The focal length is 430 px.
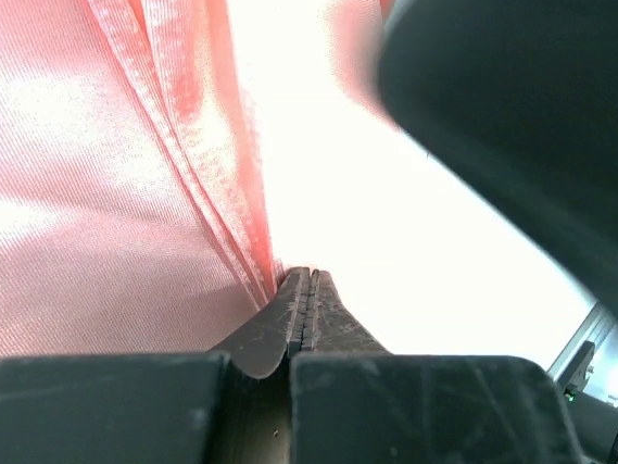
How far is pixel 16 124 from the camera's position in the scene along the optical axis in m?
0.092

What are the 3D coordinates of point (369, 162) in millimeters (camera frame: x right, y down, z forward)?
(23, -27, 162)

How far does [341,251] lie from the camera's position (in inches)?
6.43

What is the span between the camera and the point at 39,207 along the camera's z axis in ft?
0.325

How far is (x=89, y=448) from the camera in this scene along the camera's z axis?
3.0 centimetres

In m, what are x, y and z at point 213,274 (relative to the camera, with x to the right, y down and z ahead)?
(-0.029, 0.013, 0.131)

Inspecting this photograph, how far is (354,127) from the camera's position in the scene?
0.154 metres

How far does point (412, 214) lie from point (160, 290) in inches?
4.39

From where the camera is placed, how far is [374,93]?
6.20 inches

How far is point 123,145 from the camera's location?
0.106 m

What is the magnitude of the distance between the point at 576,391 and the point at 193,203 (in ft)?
1.654

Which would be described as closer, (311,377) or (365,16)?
(311,377)

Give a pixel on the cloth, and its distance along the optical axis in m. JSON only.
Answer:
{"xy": [141, 180], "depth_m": 0.112}

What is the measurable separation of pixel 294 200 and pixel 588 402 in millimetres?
467

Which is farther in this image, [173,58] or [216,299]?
[216,299]

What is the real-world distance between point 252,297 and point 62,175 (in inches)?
2.61

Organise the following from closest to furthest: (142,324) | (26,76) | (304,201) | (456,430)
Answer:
(456,430)
(26,76)
(142,324)
(304,201)

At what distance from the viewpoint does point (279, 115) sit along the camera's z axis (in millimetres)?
134
